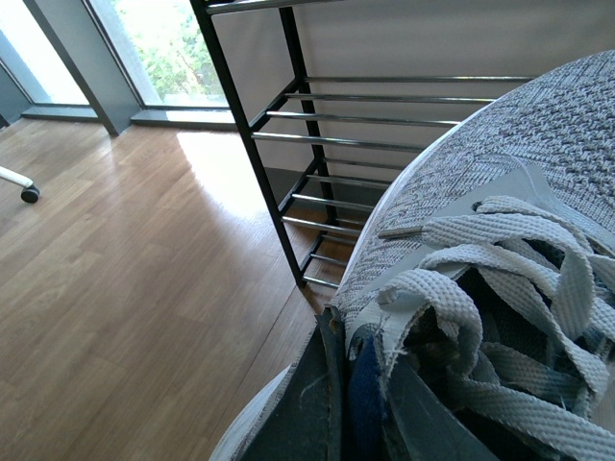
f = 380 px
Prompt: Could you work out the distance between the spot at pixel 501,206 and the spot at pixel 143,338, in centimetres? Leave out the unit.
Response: 86.7

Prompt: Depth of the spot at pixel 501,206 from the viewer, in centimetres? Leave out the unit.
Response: 9.8

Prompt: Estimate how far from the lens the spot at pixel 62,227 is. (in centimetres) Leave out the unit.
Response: 123.0

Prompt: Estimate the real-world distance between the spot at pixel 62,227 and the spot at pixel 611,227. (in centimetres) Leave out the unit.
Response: 142.6

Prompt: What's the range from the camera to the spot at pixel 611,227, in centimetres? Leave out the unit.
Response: 10.0

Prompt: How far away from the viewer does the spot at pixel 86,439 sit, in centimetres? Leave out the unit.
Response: 69.2

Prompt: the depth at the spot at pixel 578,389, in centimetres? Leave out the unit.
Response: 8.4

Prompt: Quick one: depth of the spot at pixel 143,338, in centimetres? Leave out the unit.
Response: 82.9

